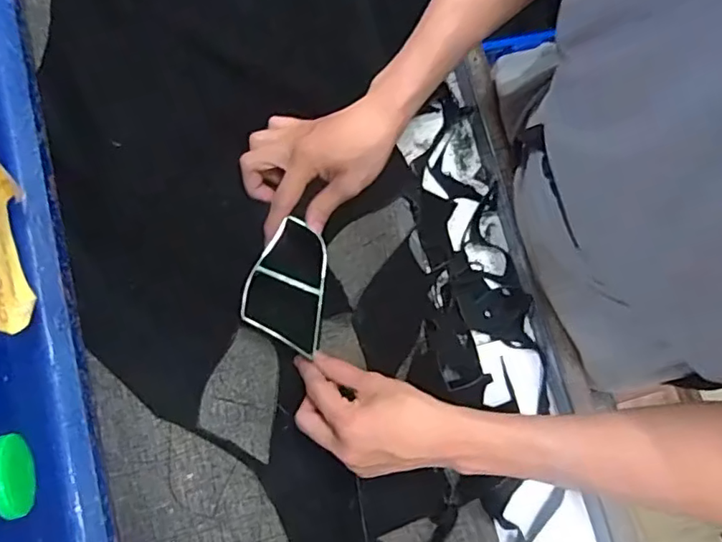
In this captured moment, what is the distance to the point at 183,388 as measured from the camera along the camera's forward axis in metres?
0.465

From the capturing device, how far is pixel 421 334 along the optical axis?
0.511 m

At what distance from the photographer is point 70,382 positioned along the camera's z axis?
0.360 m

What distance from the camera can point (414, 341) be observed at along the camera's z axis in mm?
508

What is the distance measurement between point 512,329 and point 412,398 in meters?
0.162

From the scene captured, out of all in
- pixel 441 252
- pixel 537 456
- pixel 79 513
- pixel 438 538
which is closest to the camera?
pixel 79 513

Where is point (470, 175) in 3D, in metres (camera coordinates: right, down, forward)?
(0.108, -0.096, 0.589)

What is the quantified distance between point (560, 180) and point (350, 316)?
0.199m

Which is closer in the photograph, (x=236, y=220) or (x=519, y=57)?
(x=236, y=220)

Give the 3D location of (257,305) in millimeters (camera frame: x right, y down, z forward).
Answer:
(-96, 33, 496)

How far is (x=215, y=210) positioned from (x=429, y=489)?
31.5cm

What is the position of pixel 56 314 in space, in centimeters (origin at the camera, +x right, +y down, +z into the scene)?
(-21.8, 3.2, 36.6)

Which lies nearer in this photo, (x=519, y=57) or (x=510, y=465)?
(x=510, y=465)

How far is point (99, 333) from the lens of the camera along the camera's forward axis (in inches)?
17.91

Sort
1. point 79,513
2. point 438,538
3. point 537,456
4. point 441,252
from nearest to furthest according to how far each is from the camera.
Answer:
1. point 79,513
2. point 537,456
3. point 438,538
4. point 441,252

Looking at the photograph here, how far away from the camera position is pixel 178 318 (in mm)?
480

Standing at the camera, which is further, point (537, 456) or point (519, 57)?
point (519, 57)

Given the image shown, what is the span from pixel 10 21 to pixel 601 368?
578mm

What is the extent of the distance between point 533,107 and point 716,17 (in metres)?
0.273

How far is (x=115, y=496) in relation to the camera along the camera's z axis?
17.25 inches

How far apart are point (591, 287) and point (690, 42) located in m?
0.217

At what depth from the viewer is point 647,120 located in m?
0.327

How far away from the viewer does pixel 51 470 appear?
1.103ft
